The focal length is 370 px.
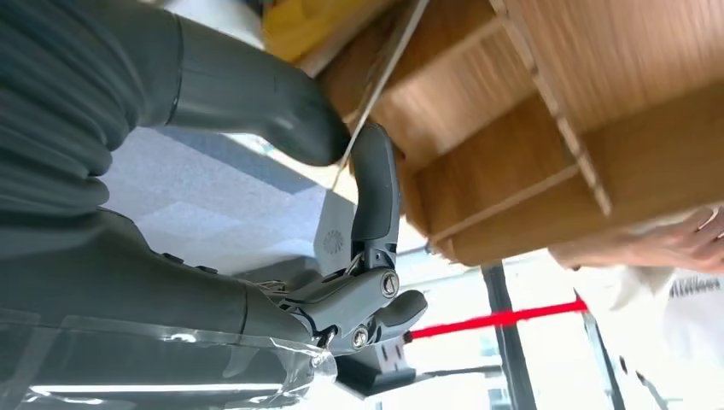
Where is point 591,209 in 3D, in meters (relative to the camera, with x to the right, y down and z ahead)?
(0.126, 0.000, 0.199)

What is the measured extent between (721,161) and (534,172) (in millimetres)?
90

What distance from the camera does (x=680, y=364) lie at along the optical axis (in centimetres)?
64.1

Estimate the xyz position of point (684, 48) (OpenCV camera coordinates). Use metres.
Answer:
(0.157, -0.079, 0.177)

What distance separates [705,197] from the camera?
18.2 cm

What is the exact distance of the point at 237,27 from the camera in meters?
0.189

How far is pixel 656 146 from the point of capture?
0.198 metres

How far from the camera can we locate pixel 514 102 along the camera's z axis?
20.6 centimetres

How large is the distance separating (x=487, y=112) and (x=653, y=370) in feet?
2.395

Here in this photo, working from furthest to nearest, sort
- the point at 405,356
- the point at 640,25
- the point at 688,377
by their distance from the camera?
the point at 405,356 > the point at 688,377 > the point at 640,25

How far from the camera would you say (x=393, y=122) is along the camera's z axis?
22.2cm

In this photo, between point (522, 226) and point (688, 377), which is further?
point (688, 377)

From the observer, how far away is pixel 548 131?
19.2 cm

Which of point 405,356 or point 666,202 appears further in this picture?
point 405,356

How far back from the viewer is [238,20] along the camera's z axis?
7.35 inches

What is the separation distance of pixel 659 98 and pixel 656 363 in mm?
685

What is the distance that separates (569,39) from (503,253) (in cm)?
11.8
